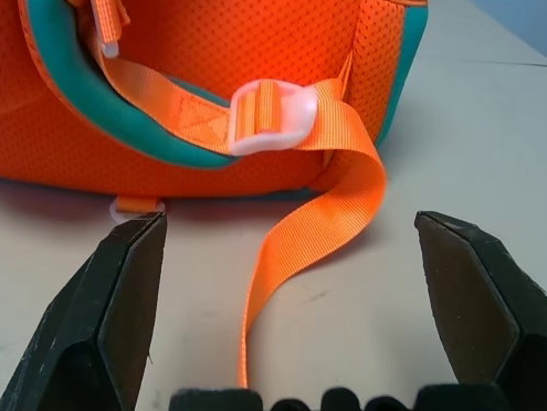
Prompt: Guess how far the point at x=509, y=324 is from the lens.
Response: Maybe 8.0 cm.

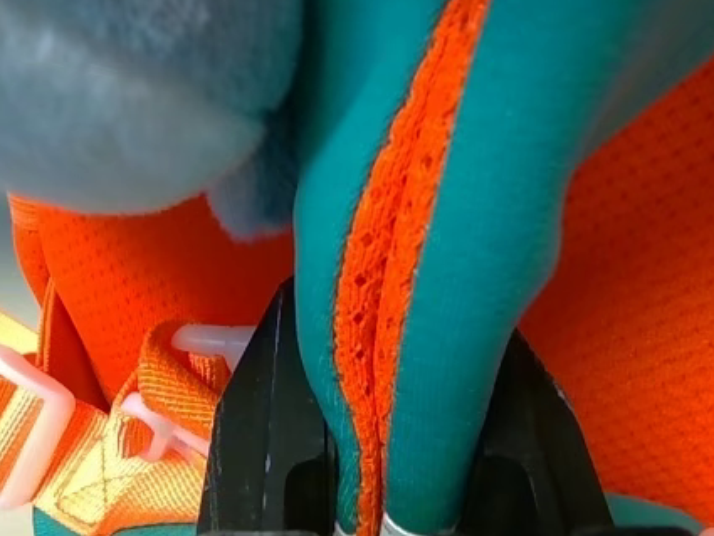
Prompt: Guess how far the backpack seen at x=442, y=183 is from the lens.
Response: Maybe 6.6 cm.

